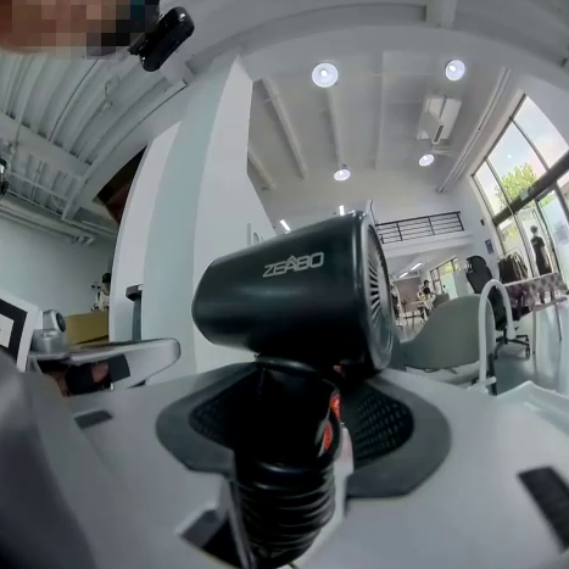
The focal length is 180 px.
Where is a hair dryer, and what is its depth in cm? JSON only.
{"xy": [293, 305], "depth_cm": 8.3}
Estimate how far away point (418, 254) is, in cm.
520.8
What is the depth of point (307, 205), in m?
5.916
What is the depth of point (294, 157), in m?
5.086
